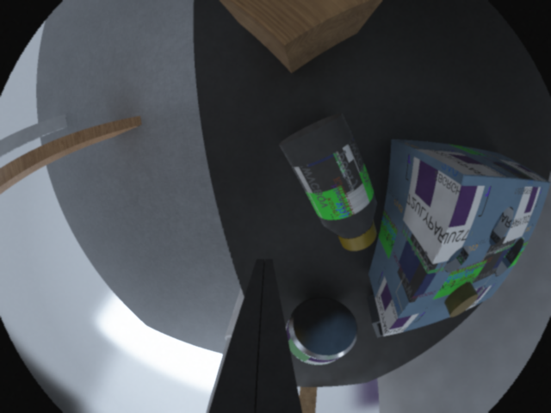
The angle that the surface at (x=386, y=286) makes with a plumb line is 0°.
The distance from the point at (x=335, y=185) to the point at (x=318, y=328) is 6.5 inches.
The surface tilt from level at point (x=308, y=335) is 90°.
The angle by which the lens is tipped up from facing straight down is 30°.
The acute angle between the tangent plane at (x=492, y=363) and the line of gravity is 0°.
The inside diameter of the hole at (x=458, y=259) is 0.8 inches.
